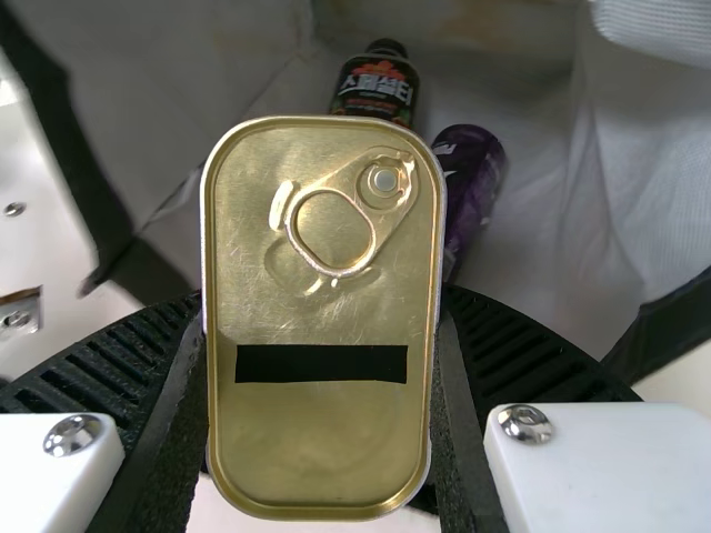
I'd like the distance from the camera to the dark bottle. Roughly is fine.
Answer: 313 mm
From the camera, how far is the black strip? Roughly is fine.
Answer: 100 mm
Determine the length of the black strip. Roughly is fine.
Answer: 39 mm
